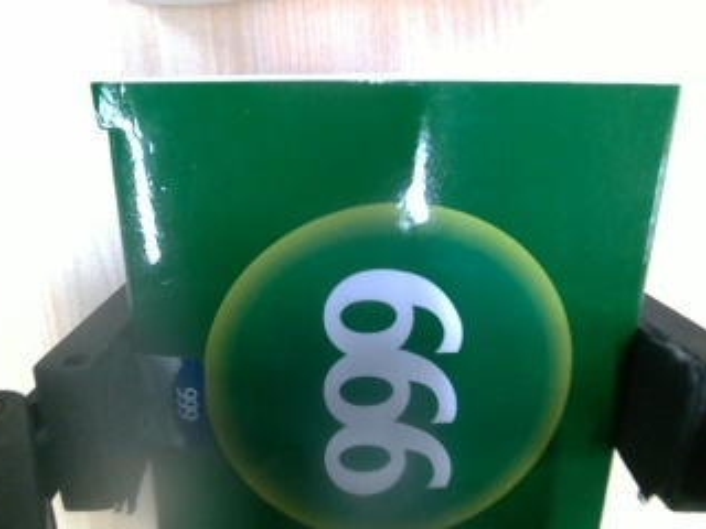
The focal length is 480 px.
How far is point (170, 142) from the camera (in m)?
0.066
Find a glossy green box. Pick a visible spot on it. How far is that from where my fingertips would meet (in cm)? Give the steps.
Where the fingertips would meet: pixel (365, 292), depth ≈ 11.2 cm
Glossy green box: pixel (380, 221), depth ≈ 6.8 cm
Ahead = object depth - fingertip depth = 6.8 - 11.2 = -4.4 cm
Right of the fingertips ≈ -0.1 cm
Down from the fingertips ≈ -1.3 cm
Distance = √(ahead² + right² + down²) = √((-4.4)² + (-0.1)² + (-1.3)²) = 4.6 cm
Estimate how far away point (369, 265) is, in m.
0.069
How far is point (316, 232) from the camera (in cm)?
6.9
